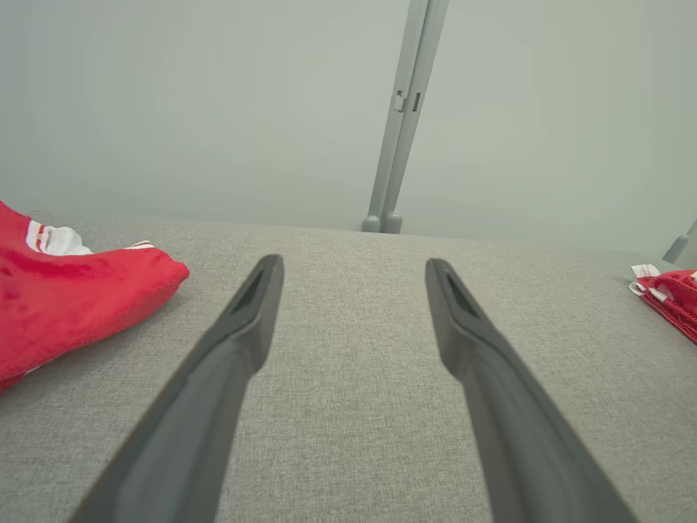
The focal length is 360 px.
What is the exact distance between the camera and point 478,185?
0.784m

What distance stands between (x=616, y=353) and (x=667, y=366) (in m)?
0.050

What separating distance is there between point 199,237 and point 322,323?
180 millimetres

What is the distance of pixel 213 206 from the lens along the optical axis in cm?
69.1

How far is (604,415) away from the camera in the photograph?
0.258 metres

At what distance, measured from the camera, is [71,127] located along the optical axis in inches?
22.31

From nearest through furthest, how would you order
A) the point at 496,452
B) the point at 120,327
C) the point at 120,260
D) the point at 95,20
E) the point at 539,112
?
the point at 496,452 → the point at 120,327 → the point at 120,260 → the point at 95,20 → the point at 539,112

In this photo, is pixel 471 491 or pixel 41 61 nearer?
pixel 471 491

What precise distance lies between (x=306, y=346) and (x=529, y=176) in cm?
73.4

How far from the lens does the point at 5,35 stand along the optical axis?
0.479 metres

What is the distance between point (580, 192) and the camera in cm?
84.3

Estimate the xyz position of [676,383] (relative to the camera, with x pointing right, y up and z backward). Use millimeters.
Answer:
(282, -106, -300)

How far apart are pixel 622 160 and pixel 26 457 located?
1082 mm

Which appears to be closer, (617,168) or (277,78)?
(277,78)

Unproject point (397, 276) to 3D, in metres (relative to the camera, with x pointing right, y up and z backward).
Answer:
(0.050, -0.015, -0.364)

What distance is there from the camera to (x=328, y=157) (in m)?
0.675

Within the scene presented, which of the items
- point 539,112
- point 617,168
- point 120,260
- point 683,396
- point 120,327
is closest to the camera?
point 120,327

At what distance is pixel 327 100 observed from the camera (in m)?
0.616

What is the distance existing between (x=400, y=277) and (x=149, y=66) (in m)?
0.526

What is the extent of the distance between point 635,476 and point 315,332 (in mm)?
233

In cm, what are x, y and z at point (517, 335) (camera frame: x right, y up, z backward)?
(14.8, -6.5, -31.4)

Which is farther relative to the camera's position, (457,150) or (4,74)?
(457,150)

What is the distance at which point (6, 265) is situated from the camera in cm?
24.1
